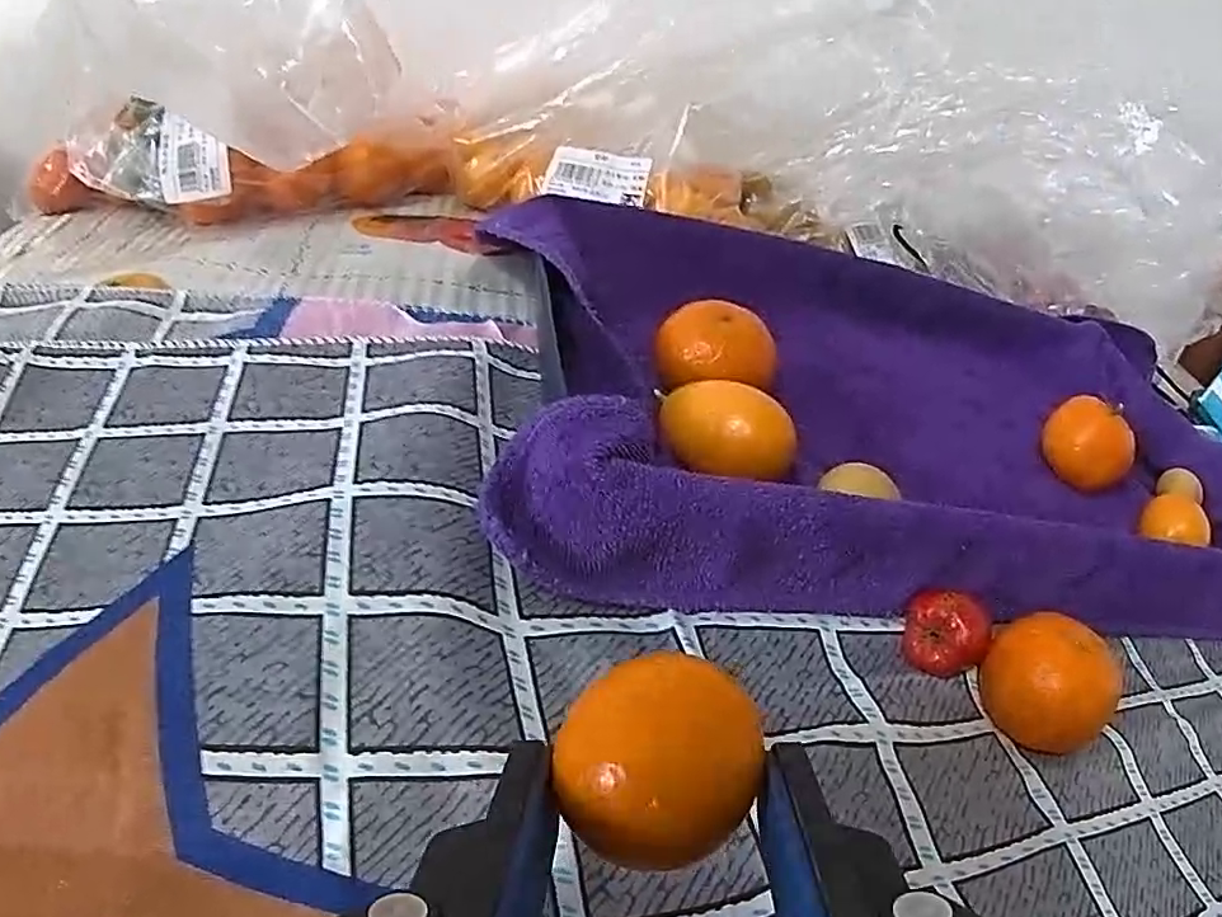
how far is the orange @ (658, 758) from the purple towel @ (926, 380) in real life
[m] -> 0.289
Verify: width of the orange @ (658, 758) > 0.017 meters? -> Yes
